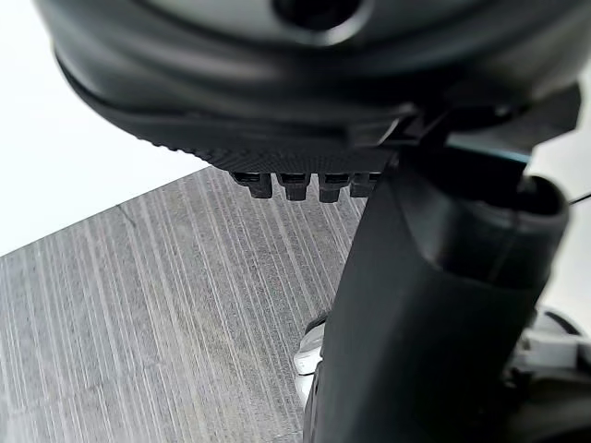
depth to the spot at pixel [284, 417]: 22.9 in
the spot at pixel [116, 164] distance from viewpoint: 24.7 in
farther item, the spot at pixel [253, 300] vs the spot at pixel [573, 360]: the spot at pixel [253, 300]
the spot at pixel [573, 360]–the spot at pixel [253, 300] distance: 24.1 in
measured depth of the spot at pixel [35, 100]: 16.7 in
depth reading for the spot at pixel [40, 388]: 25.7 in
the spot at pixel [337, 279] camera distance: 24.3 in
